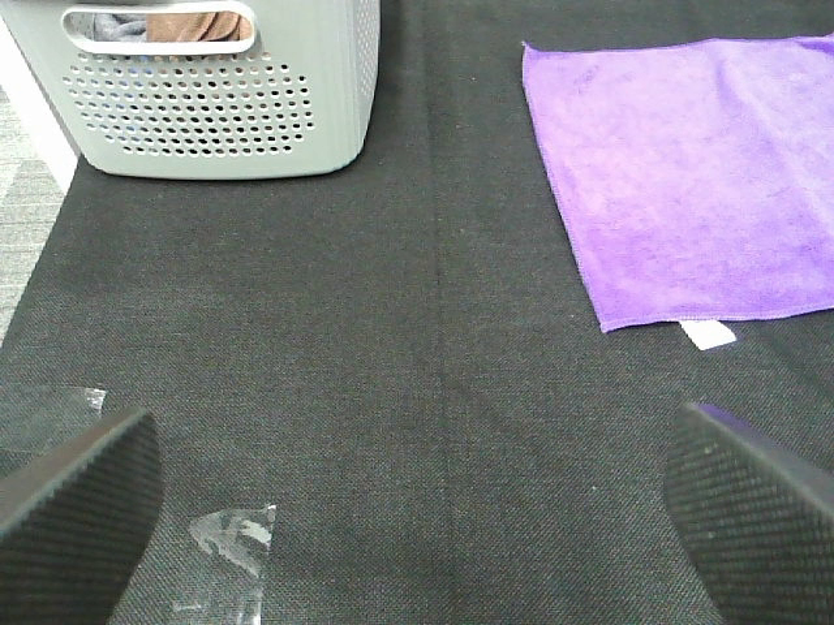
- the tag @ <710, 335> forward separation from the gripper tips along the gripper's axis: 236 mm
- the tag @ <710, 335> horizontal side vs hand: right
